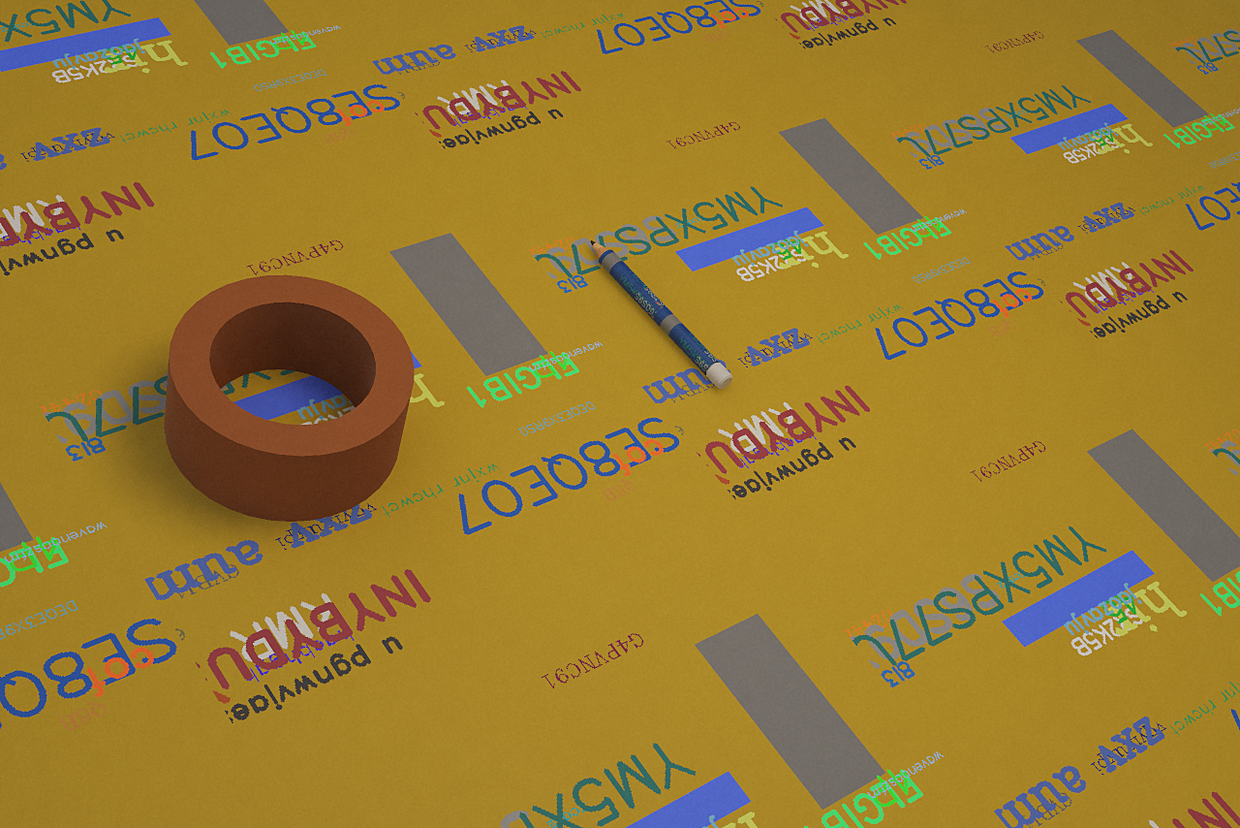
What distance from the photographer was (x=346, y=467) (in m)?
0.810

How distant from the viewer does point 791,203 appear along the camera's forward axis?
3.480ft

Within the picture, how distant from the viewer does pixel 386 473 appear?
2.785 ft

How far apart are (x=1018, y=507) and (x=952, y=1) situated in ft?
1.491

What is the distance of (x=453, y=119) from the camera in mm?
1039

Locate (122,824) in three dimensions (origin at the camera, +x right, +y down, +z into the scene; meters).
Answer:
(-0.197, 0.163, 0.711)

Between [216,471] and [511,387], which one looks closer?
[216,471]

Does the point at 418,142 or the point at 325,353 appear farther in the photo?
the point at 418,142

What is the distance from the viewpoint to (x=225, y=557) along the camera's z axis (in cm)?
80.5

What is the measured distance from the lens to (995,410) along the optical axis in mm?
984

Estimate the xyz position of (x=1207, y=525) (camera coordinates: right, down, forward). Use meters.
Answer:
(0.316, 0.060, 0.963)

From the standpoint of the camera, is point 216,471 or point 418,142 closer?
point 216,471

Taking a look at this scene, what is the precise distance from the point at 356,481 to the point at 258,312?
9.6cm

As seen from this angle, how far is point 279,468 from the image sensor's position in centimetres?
79.6

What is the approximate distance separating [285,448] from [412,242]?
0.207m

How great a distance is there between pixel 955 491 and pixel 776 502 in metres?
0.103

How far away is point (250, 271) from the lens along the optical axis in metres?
0.923

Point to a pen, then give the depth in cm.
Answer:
(663, 317), 95.9 cm
